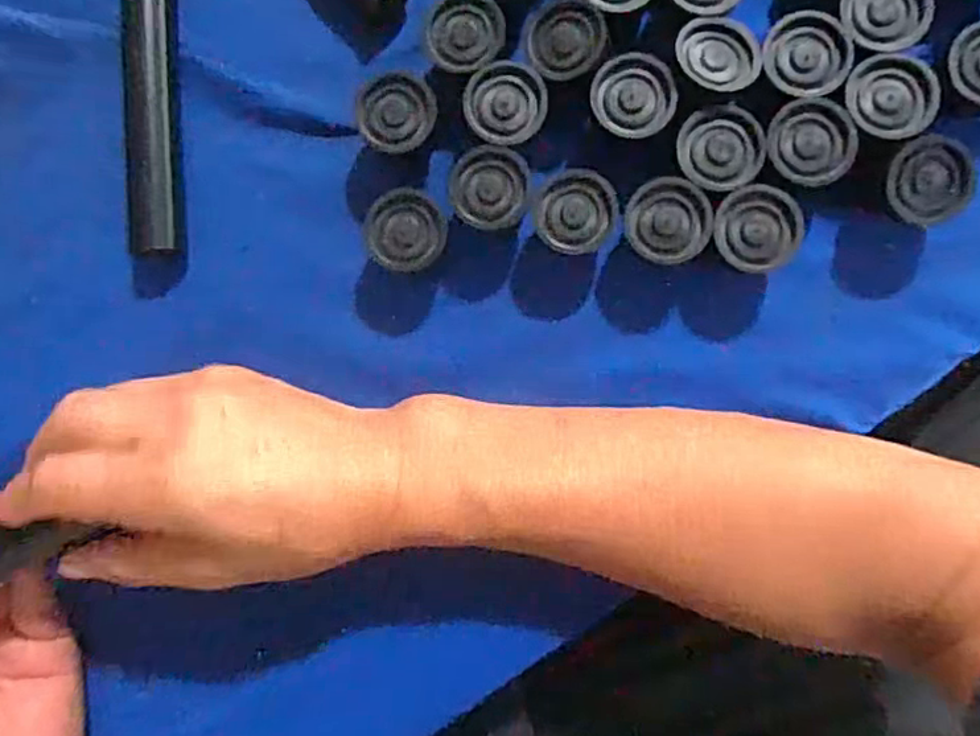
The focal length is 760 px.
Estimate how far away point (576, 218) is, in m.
0.32
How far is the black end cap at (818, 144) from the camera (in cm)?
32.4
